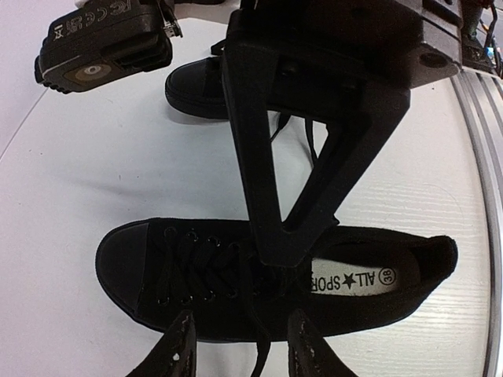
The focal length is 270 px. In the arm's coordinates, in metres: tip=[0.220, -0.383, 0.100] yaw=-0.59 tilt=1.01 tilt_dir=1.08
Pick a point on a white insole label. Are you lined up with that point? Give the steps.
White insole label: at (332, 278)
Spot straight below the gripper: (262, 323)
Error right in the image ~ 0.047 m
Error up in the image ~ 0.029 m
Image right, in the arm's axes = (cos(yaw), sin(yaw)) = (cos(-0.59), sin(-0.59)) = (0.831, -0.556)
Image up, in the arm's axes = (-sin(yaw), cos(yaw)) = (0.556, 0.831)
Move = error right * image right + error up * image up = 0.047 * (0.831, -0.556) + 0.029 * (0.556, 0.831) = (0.055, -0.002) m
Target = tip + move = (0.220, -0.383) + (0.055, -0.002) = (0.275, -0.385) m
Distance to move = sqrt(0.055**2 + (-0.002)**2) = 0.055 m
Lined up (within 0.02 m)? 0.055 >= 0.02, so no
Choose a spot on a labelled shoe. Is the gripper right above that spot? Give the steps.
Labelled shoe: at (364, 278)
Spot straight below the gripper: (262, 323)
Error right in the image ~ 0.069 m
Error up in the image ~ 0.026 m
Image right, in the arm's axes = (cos(yaw), sin(yaw)) = (cos(-0.59), sin(-0.59)) = (0.831, -0.556)
Image up, in the arm's axes = (-sin(yaw), cos(yaw)) = (0.556, 0.831)
Move = error right * image right + error up * image up = 0.069 * (0.831, -0.556) + 0.026 * (0.556, 0.831) = (0.072, -0.017) m
Target = tip + move = (0.220, -0.383) + (0.072, -0.017) = (0.292, -0.400) m
Distance to move = sqrt(0.072**2 + (-0.017)**2) = 0.074 m
Lined up (within 0.02 m)? 0.074 >= 0.02, so no
